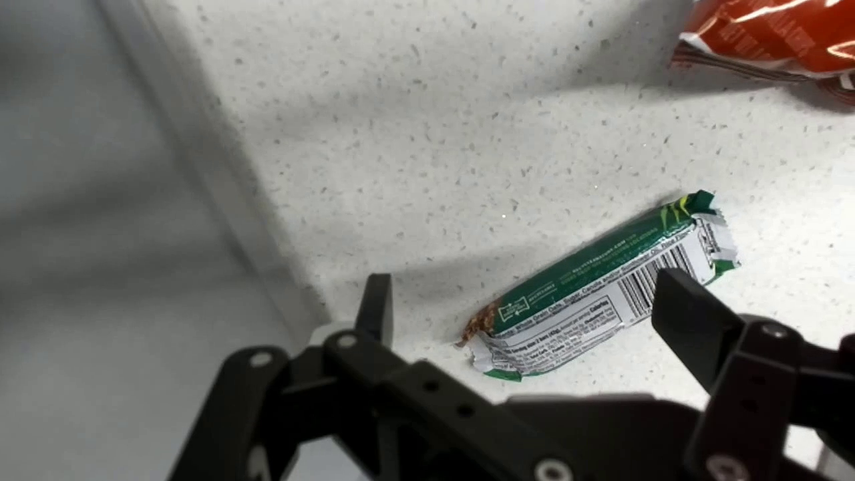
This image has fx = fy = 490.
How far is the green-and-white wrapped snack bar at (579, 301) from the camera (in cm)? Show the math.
Real size: about 13.9 cm
Endpoints: (470, 363), (724, 220)
Apparent size = sqrt((724 - 470)^2 + (363 - 220)^2) = 291 px
Depth = focal length * real size / apparent size = 490 * 13.9 / 291 = 23.4 cm
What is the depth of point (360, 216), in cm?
21.3
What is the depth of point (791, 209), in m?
0.233
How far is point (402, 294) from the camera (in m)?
0.235
